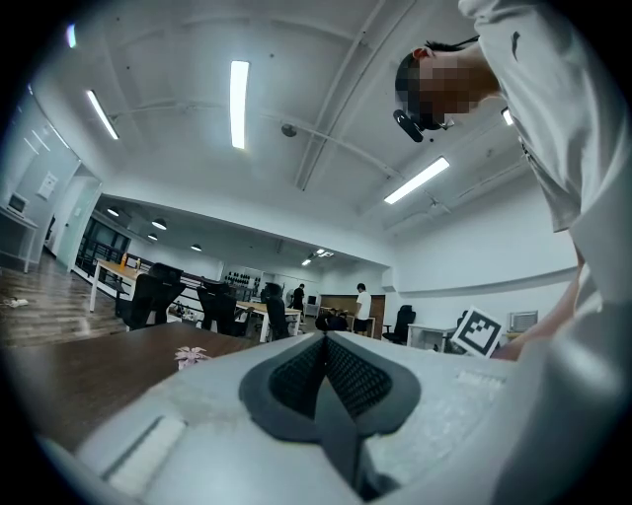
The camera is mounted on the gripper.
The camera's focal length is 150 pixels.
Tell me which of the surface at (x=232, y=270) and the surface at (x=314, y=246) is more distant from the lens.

the surface at (x=232, y=270)

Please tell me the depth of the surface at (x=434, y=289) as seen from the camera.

2.54 metres

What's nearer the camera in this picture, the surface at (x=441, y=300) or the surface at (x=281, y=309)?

the surface at (x=281, y=309)

